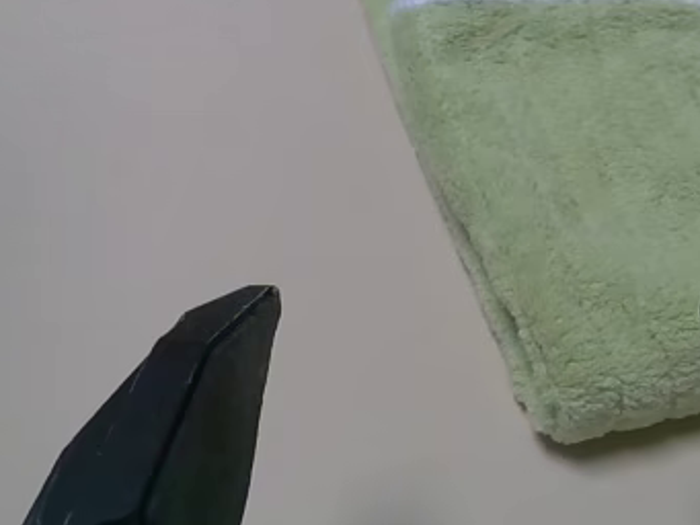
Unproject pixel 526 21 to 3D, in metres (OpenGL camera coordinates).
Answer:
(0.053, 0.072, -0.237)

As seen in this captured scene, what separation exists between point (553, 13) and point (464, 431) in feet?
0.431

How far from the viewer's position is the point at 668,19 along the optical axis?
0.236 m

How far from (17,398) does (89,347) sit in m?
0.019

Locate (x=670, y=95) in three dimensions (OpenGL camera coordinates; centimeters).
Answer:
(9.0, 4.7, -22.0)

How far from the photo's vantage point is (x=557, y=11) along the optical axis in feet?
0.781

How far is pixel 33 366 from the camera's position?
0.195 metres

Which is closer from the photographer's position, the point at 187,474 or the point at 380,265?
the point at 187,474

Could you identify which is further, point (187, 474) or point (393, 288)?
point (393, 288)

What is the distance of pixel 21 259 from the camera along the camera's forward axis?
218mm

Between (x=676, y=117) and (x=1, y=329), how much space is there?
7.18 inches

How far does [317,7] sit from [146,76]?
0.068 m

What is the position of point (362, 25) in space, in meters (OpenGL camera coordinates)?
(0.005, 0.084, -0.285)

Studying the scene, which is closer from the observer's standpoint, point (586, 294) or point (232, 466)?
point (232, 466)

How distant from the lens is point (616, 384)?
0.165 meters

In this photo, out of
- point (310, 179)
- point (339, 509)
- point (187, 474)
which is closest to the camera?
point (187, 474)

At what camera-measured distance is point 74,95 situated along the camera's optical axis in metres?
0.264

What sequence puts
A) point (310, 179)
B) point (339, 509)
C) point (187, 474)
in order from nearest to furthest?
1. point (187, 474)
2. point (339, 509)
3. point (310, 179)

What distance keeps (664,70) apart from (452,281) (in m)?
0.090

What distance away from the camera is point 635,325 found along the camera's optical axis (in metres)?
0.173

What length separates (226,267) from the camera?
0.212m

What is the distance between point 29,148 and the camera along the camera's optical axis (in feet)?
0.812

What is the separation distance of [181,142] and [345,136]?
0.161ft
